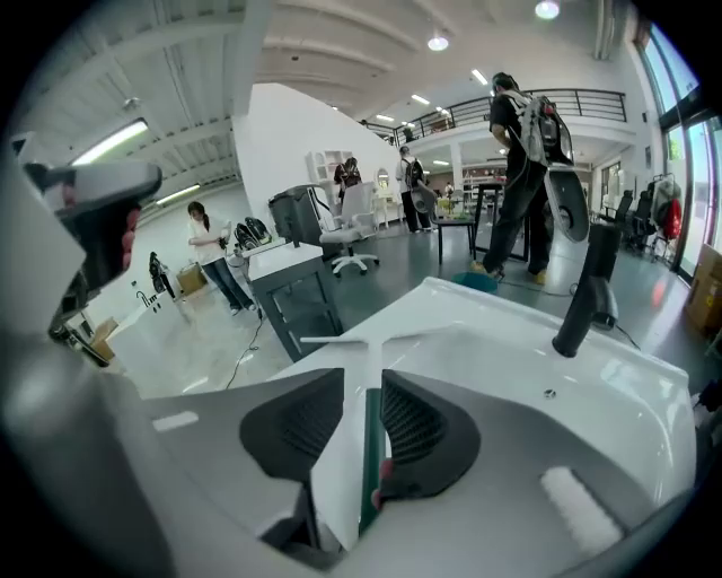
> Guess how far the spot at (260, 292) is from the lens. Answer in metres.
Maybe 0.759 m.
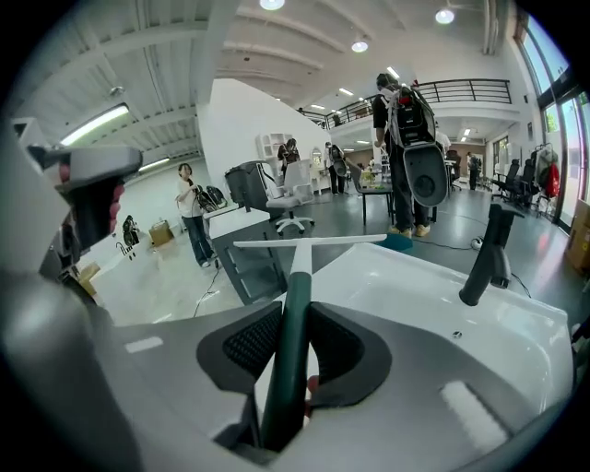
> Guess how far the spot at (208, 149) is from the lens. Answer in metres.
Maybe 1.946 m.
